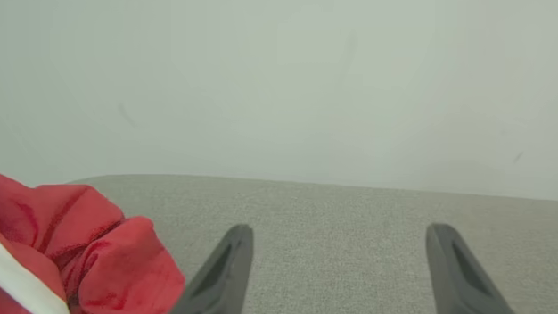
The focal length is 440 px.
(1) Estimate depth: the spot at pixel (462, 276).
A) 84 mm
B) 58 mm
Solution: A)
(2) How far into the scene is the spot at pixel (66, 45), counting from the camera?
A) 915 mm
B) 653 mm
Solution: B)
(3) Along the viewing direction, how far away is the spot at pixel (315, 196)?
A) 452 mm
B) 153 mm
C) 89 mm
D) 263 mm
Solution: A)
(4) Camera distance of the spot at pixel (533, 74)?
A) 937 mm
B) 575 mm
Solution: B)
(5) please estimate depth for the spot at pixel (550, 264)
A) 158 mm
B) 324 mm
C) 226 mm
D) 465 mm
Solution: B)
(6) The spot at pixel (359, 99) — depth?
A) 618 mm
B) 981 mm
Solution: A)
